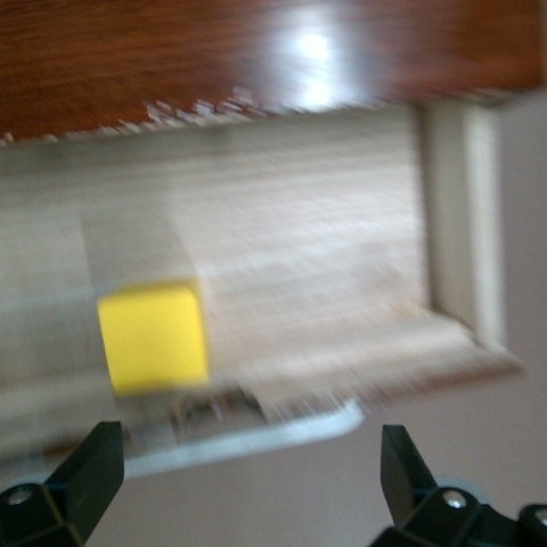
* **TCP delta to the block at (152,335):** left by 0.055 metres, up by 0.023 metres and forward by 0.058 metres
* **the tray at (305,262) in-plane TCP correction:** right by 0.025 metres and up by 0.054 metres
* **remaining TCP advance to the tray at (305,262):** 0.124 metres
